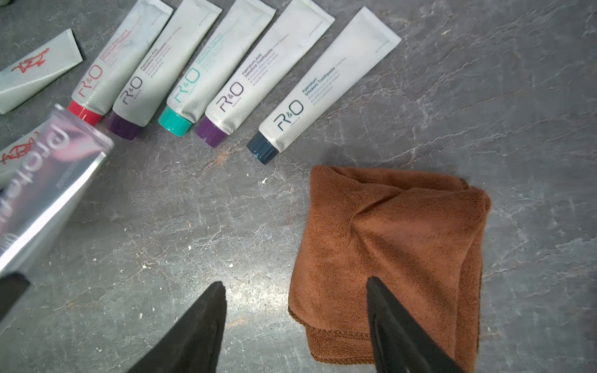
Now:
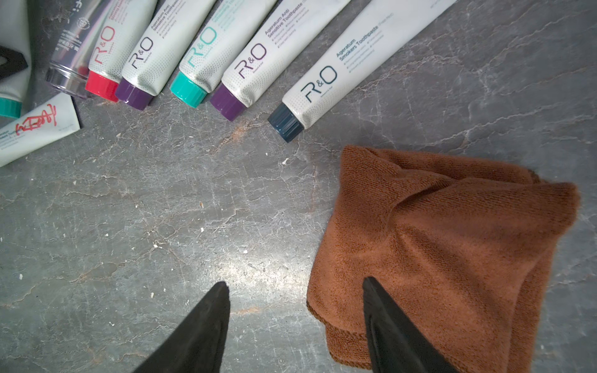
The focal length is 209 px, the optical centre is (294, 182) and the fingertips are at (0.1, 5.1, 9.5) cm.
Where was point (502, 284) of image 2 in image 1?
[445, 275]
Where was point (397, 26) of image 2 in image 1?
[350, 67]
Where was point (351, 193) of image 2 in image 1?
[318, 206]
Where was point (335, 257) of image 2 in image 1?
[309, 263]
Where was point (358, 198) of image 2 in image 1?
[324, 210]
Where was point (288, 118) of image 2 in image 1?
[264, 144]
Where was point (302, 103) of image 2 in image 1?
[275, 131]
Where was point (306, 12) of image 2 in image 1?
[276, 56]
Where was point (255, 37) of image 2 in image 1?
[233, 76]
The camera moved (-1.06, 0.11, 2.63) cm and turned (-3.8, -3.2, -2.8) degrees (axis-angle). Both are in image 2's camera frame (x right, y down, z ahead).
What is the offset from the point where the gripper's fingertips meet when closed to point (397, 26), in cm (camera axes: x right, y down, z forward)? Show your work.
Same point in image 1: (350, 67)
Lens distortion: small
Without the rotation = (350, 67) rotated by (3.8, 3.2, 2.8) degrees = (372, 49)
Disparity in x = 372 - 397 = -25 px
Pixels from centre = 372 - 294 = 78 px
Depth = (focal length × move right - pixels from centre × move ahead) / disparity = (209 × (-1.06) - 78 × 2.63) / (-25) = (-221.54 - 205.14) / (-25) = -426.68 / (-25) = 17.1 cm
Right of the camera ≈ 8.4 cm
Down from the camera ≈ -11.9 cm
Offset = (right, down, depth) - fingertips = (8.4, -11.9, 17.1) - (0.1, 5.1, 9.5) = (8.3, -17.0, 7.6) cm
Between the fingers? no
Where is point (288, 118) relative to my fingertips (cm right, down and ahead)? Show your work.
Same point in image 1: (264, 144)
Lens distortion: small, but non-square pixels can throw off triangulation
Depth ≈ 16.7 cm
Right of the camera ≈ -0.4 cm
Down from the camera ≈ -4.7 cm
Offset = (right, down, depth) - fingertips = (-0.4, -4.7, 16.7) - (0.1, 5.1, 9.5) = (-0.5, -9.8, 7.2) cm
Between the fingers? no
